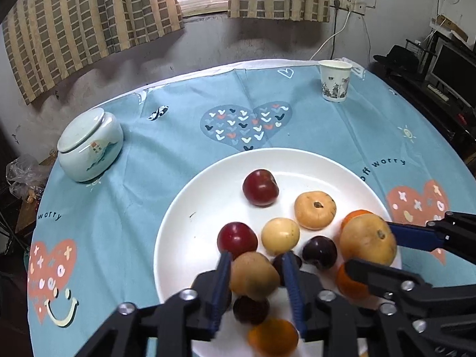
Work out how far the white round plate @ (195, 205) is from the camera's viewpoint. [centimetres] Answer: approx. 23.1 cm
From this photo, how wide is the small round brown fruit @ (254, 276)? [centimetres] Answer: approx. 3.7 cm
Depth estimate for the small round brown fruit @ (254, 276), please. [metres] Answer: approx. 0.158 m
